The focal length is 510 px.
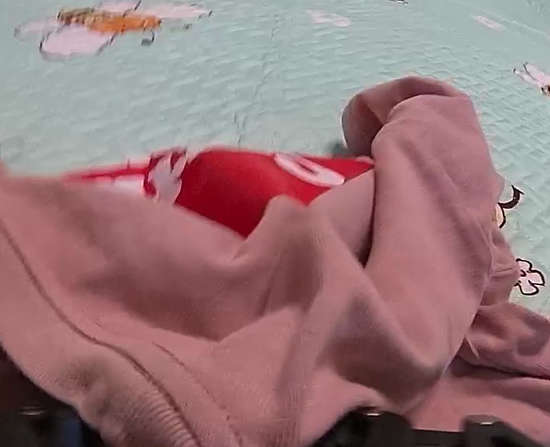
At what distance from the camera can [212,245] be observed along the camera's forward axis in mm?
149

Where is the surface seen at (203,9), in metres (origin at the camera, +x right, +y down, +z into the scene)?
(-0.069, -0.227, 0.509)

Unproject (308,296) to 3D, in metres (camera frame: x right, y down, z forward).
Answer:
(0.008, 0.018, 0.127)

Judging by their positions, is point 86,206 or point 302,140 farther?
point 302,140

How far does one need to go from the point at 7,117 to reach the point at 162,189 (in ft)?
0.493

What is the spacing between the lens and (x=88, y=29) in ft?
1.422

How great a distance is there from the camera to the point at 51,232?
0.136 m

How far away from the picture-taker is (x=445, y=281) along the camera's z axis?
154mm

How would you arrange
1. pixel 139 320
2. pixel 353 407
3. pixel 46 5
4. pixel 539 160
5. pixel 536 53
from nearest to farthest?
pixel 353 407 < pixel 139 320 < pixel 539 160 < pixel 46 5 < pixel 536 53

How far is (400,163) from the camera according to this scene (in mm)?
167

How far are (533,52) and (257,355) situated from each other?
2.420 feet

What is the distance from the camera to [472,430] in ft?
0.278

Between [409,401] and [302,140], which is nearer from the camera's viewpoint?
[409,401]

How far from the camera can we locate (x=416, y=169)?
16.9 cm

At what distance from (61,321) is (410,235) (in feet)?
0.335

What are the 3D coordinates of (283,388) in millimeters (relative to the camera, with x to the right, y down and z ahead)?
(2, 35, 107)

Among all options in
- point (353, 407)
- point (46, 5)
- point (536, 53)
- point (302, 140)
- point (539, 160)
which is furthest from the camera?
point (536, 53)

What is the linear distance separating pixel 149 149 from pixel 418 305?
20.3 cm

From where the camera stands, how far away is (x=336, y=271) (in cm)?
12.5

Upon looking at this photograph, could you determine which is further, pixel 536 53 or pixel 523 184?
pixel 536 53

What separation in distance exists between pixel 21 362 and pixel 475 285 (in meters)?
0.132

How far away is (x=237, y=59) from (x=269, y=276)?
31.5 cm

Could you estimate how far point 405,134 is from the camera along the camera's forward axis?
0.177 m
